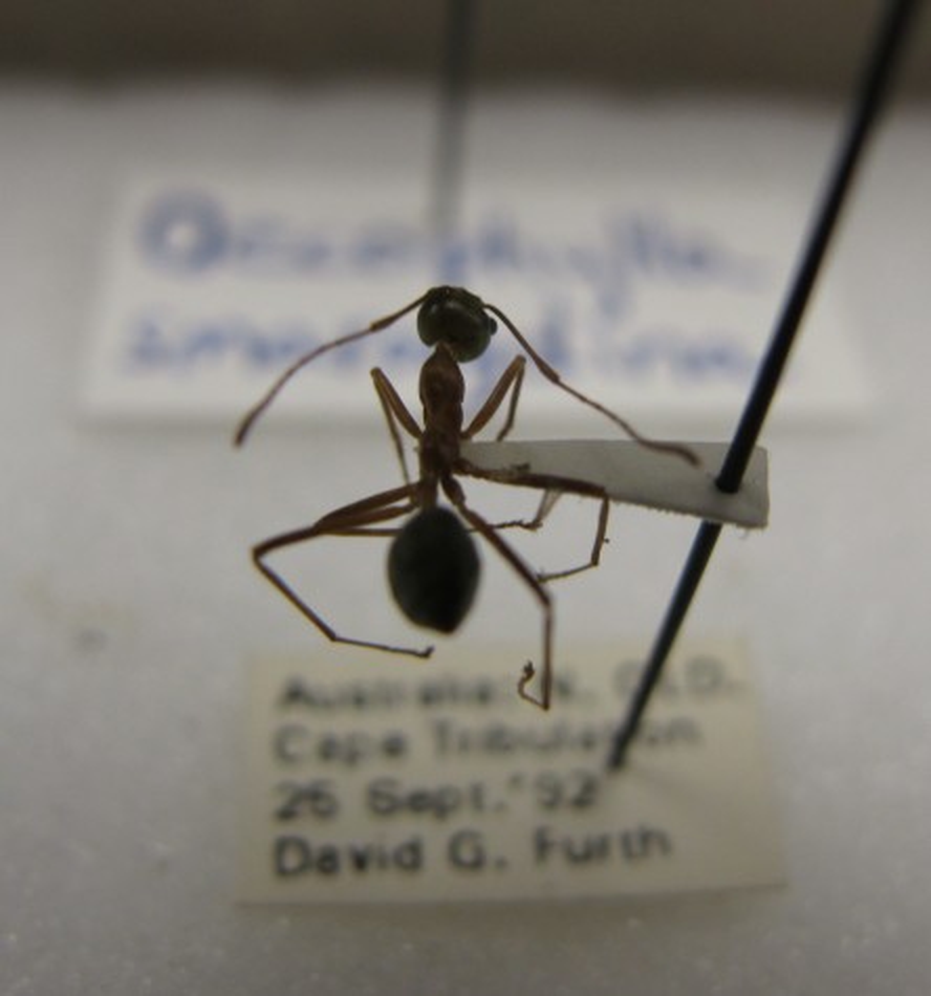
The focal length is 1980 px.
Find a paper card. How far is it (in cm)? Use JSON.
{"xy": [514, 248], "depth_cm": 6.5}
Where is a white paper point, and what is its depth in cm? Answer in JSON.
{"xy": [640, 474], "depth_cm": 4.3}
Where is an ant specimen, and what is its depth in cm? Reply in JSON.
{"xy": [441, 460], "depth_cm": 4.9}
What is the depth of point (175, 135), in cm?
6.9
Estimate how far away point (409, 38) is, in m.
0.070
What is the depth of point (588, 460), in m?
0.043
